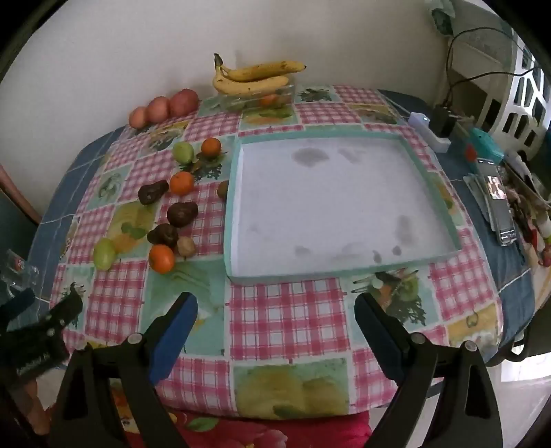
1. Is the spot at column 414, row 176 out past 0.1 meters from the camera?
yes
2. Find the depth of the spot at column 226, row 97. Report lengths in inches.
That's 15.0 inches.
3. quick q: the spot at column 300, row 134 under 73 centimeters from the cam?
yes
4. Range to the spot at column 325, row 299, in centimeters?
Approximately 21.5 centimeters.
